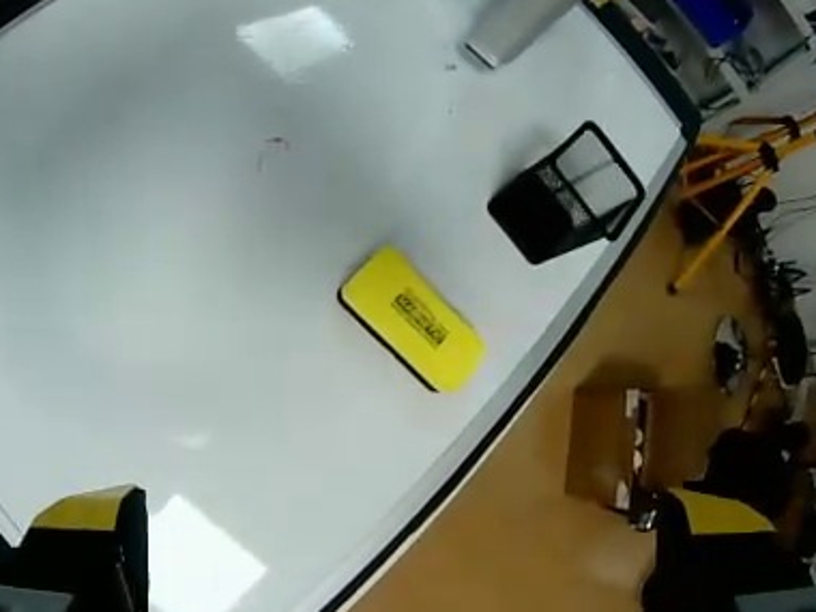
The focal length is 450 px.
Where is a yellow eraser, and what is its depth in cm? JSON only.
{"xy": [387, 297], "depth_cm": 31.3}
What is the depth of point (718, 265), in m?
1.799
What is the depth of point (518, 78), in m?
0.437
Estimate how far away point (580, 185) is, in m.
0.368
